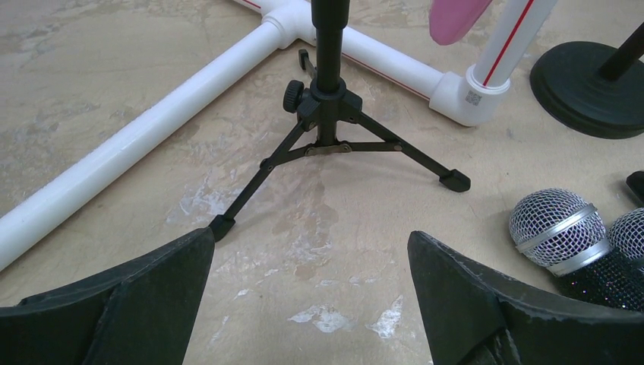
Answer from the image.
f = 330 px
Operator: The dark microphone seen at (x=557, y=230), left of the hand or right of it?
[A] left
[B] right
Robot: B
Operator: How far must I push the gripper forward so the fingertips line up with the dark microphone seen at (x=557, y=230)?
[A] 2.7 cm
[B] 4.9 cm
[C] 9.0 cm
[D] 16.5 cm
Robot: A
